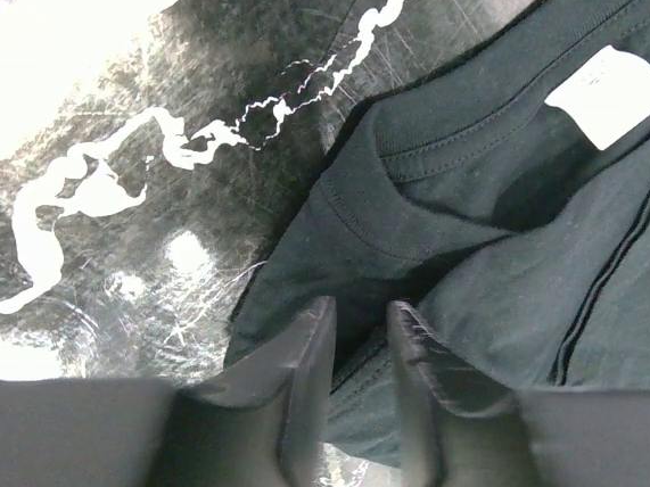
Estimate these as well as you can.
| fingertips → the black cloth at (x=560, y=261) | 8.9 cm. |
| approach-axis distance from the gripper tips to the white label at (x=610, y=96) | 6.2 cm. |
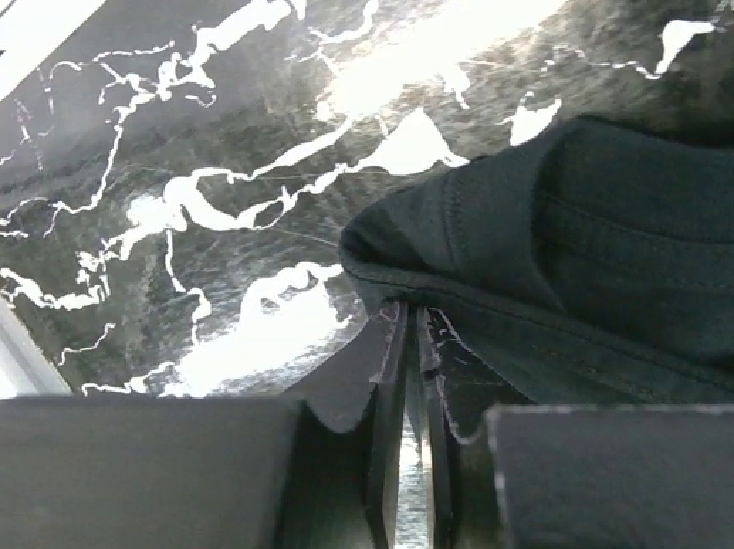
| fingertips → the black cloth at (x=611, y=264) | 5.4 cm. |
